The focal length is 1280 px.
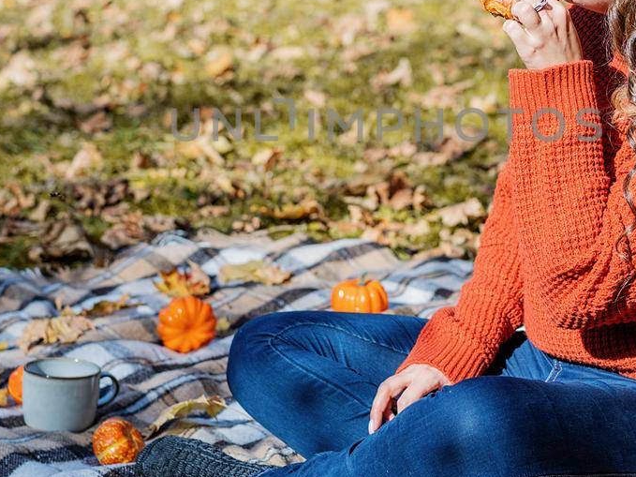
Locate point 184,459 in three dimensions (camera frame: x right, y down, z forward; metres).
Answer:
(-0.31, 0.51, 3.04)

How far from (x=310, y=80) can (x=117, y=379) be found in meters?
3.19

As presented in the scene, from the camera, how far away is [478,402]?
245cm

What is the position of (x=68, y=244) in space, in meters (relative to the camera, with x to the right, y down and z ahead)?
(-0.91, 0.02, 4.77)

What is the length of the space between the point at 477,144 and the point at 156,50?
2319 millimetres

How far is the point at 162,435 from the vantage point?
3.44m

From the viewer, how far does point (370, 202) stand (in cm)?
511

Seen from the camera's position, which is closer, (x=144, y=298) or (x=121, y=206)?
(x=144, y=298)

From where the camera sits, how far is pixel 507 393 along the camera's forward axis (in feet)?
8.06

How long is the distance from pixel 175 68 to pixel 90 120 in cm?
86

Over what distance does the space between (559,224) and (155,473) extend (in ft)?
3.94

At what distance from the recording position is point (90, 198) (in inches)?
208

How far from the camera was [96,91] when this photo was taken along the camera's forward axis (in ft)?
21.6

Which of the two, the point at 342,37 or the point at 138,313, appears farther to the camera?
the point at 342,37

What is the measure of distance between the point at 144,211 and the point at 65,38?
8.89ft

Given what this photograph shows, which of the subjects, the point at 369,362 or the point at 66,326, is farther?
the point at 66,326

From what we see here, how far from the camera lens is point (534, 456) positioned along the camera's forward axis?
2.44 metres

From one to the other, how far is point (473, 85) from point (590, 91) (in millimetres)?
4006

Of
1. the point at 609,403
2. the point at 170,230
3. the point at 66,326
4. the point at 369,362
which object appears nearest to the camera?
the point at 609,403

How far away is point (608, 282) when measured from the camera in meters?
2.43

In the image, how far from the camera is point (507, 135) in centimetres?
587

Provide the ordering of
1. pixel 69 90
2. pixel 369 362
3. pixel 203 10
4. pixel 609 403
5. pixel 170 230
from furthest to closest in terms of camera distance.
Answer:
pixel 203 10, pixel 69 90, pixel 170 230, pixel 369 362, pixel 609 403

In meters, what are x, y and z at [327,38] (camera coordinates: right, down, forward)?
(0.05, -1.16, 7.37)
